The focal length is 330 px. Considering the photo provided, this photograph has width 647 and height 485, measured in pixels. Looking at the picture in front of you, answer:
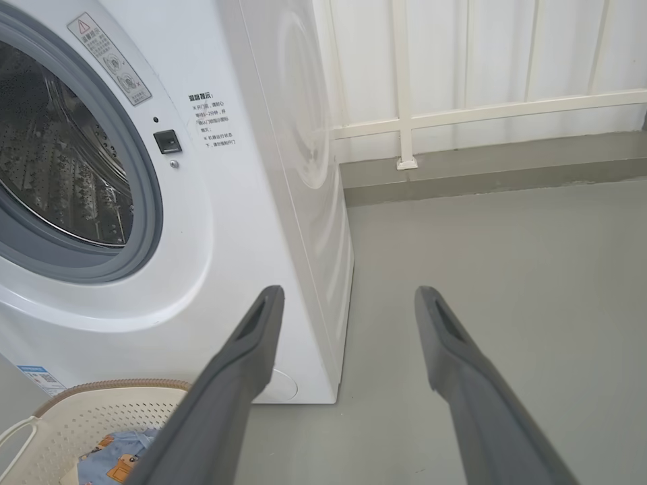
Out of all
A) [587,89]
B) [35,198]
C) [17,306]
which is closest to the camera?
[17,306]

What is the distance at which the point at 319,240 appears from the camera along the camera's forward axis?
1.605ft

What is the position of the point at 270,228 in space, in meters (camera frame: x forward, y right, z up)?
(0.352, -0.055, 0.015)

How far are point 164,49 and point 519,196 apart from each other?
3.130ft

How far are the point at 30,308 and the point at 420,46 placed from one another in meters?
1.04

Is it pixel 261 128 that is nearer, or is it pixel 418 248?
pixel 261 128

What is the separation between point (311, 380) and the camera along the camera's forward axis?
50.0 centimetres

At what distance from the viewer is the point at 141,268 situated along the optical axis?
0.44m

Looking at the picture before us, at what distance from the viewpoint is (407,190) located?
39.79 inches

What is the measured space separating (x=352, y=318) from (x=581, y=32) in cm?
99.4

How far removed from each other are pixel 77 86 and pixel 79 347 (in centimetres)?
41.4

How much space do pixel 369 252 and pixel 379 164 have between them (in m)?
0.40

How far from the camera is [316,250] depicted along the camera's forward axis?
0.46 m

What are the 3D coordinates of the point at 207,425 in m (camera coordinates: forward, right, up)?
(0.060, -0.021, -0.033)

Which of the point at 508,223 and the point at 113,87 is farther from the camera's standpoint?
the point at 508,223

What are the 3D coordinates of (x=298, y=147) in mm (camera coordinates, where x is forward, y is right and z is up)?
(410, -30, 117)

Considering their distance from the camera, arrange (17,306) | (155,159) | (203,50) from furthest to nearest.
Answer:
(17,306) > (155,159) > (203,50)

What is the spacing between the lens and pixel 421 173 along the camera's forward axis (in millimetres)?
1028

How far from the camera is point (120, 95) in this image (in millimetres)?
312

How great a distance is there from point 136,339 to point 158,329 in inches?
2.12

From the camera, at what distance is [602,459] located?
0.40 metres

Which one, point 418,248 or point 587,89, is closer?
point 418,248

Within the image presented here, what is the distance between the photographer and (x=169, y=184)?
360 millimetres
